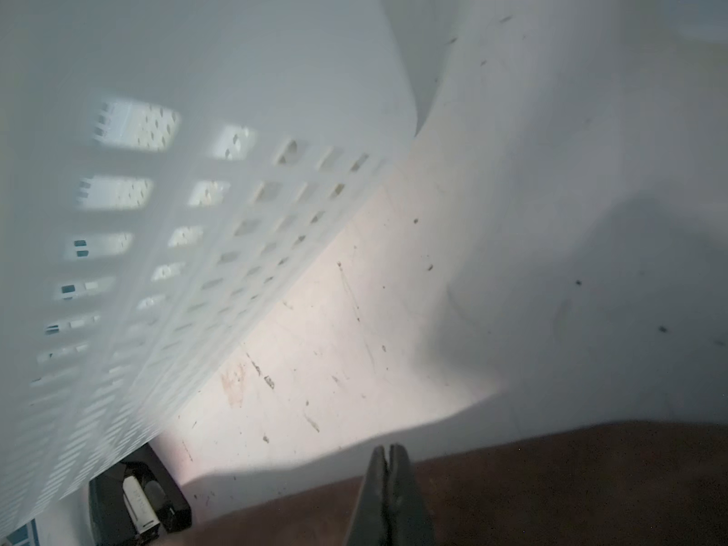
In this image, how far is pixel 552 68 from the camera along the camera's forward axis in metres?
0.088

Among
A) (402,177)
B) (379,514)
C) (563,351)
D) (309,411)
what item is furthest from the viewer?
(309,411)

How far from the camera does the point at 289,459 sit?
16.3cm

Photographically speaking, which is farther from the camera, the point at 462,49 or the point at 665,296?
the point at 462,49

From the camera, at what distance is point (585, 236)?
0.277 feet

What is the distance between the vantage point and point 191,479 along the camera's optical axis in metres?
0.229

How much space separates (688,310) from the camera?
7.2 cm

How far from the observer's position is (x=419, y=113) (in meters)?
0.112

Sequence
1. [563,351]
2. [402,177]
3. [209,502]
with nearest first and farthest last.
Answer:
[563,351], [402,177], [209,502]

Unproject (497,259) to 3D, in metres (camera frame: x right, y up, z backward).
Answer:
(0.044, 0.004, -0.099)

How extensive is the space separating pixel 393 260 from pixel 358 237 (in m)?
0.019

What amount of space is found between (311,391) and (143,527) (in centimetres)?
18.1

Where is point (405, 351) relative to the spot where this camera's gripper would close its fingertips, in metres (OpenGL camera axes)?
(0.011, 0.024, -0.028)

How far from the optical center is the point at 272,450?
172mm

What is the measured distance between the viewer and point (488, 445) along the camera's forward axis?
0.102 meters

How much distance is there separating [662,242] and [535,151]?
40 millimetres

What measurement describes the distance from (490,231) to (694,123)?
53mm

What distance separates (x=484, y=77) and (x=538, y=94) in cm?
1.8

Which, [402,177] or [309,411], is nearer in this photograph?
[402,177]

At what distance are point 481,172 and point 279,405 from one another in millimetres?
145

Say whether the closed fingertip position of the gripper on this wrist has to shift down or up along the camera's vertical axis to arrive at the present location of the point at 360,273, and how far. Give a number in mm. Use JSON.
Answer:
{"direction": "up", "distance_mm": 53}

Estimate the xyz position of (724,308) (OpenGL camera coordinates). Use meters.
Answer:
(0.087, -0.008, -0.068)

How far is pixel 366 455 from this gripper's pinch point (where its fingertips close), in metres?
0.046

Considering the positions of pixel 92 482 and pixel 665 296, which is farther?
pixel 92 482

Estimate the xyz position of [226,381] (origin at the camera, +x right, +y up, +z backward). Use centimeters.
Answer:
(-8.5, -6.4, -19.6)

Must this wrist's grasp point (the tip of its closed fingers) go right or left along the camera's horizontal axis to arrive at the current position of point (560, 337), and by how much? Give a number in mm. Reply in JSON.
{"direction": "right", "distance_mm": 54}

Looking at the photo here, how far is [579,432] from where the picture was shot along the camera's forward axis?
85 mm
